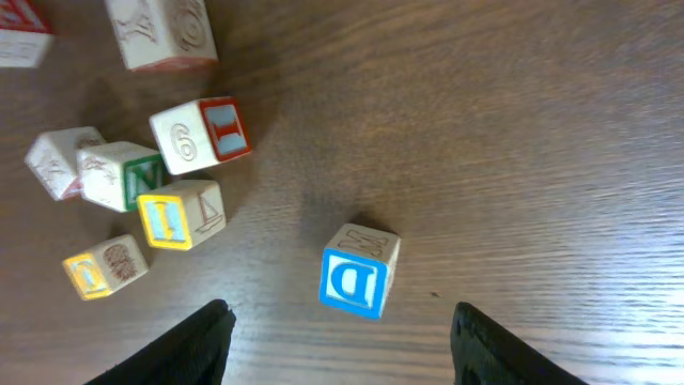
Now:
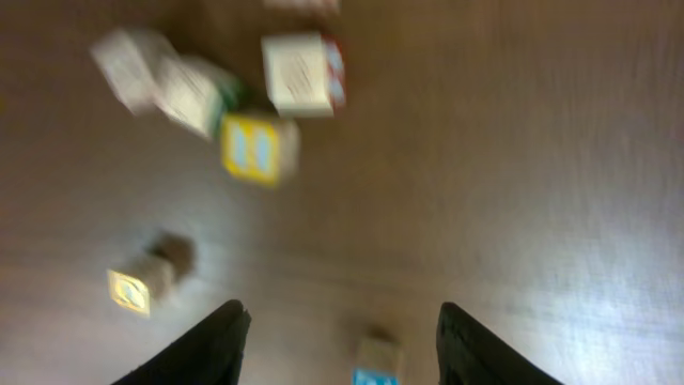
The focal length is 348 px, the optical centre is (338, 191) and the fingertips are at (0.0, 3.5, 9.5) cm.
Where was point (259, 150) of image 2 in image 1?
[173, 223]
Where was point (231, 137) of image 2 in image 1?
[147, 217]
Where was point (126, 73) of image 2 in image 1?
[52, 172]
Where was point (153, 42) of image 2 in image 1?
[76, 137]
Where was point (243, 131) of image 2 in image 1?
[157, 208]
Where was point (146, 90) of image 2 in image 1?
[71, 183]
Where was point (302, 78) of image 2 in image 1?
[189, 145]
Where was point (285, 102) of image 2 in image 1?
[180, 168]
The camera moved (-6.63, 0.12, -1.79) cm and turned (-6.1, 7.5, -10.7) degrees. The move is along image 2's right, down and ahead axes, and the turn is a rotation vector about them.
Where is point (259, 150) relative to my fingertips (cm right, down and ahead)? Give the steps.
Same point in image 1: (173, 223)
Lens distortion: small
Without the rotation = (173, 223) rotated by (6.1, -7.5, 10.7) degrees = (113, 149)
Shift in x = 113 - 259 = -146 px
Pixels from centre = 113 - 338 = -225 px
Depth = (focal length · move right - pixels from centre · move ahead) / shift = (348 · (-6.63) - (-225) · (-1.79)) / (-146) = (-2307.24 - 402.75) / (-146) = -2709.99 / (-146) = 18.6 cm
Right of the camera = (x - centre x) · depth / focal length = (259 - 338) · 18.6 / 348 = -4.2 cm
Down from the camera = (y - centre y) · depth / focal length = (150 - 191) · 18.6 / 348 = -2.2 cm
Offset = (right, down, depth) - fingertips = (-4.2, -2.2, 18.6) - (0.0, 3.5, 9.5) = (-4.2, -5.7, 9.1) cm
Between the fingers? no
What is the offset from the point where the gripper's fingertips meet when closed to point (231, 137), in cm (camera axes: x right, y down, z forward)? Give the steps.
Same point in image 1: (147, 217)
Lens distortion: small
Without the rotation = (147, 217) rotated by (6.1, -7.5, 10.7) degrees = (84, 137)
Shift in x = 84 - 231 = -147 px
Pixels from centre = 84 - 338 = -254 px
Depth = (focal length · move right - pixels from centre · move ahead) / shift = (348 · (-6.63) - (-254) · (-1.79)) / (-147) = (-2307.24 - 454.66) / (-147) = -2761.9 / (-147) = 18.8 cm
Right of the camera = (x - centre x) · depth / focal length = (231 - 338) · 18.8 / 348 = -5.8 cm
Down from the camera = (y - centre y) · depth / focal length = (137 - 191) · 18.8 / 348 = -2.9 cm
Offset = (right, down, depth) - fingertips = (-5.8, -2.9, 18.8) - (0.0, 3.5, 9.5) = (-5.8, -6.4, 9.3) cm
Between the fingers? no
